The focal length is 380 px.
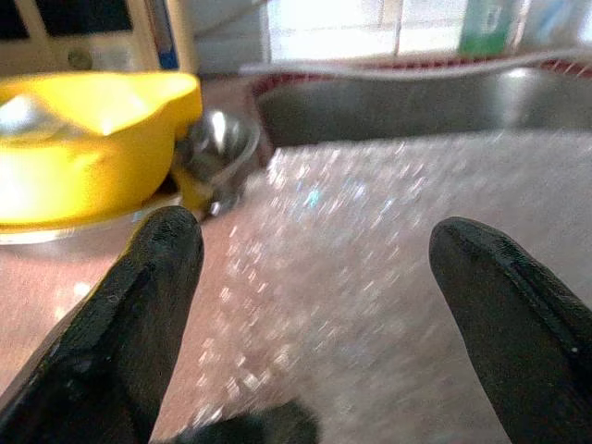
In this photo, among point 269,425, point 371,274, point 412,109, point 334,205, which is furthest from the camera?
point 412,109

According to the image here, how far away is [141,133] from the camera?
0.168 m

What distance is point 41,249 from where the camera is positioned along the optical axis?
162 millimetres

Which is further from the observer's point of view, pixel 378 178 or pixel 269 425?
pixel 378 178

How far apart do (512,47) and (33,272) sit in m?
0.633

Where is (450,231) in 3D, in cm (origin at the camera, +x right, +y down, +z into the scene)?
(3.8, 0.2, 9.3)

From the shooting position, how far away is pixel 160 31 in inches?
13.51

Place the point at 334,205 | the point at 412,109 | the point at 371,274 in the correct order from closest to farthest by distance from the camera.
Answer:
1. the point at 371,274
2. the point at 334,205
3. the point at 412,109

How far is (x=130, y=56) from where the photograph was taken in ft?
1.138

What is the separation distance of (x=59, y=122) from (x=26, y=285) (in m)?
0.099

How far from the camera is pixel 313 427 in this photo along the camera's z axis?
0.088 meters

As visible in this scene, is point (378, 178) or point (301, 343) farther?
point (378, 178)

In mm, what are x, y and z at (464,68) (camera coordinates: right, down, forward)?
(216, -200, 483)

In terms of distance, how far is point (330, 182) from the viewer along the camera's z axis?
6.10 inches

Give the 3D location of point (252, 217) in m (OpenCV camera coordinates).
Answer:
(-0.017, -0.002, 0.141)

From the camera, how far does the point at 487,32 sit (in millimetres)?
499

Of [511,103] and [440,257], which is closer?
[440,257]

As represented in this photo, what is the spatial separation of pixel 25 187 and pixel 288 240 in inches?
4.12

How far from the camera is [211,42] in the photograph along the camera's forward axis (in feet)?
1.626

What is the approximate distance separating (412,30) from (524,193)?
1.565ft

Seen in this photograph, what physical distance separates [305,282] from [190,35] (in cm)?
34.4

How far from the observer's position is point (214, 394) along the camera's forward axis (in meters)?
0.105

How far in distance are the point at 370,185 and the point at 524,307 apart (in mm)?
95
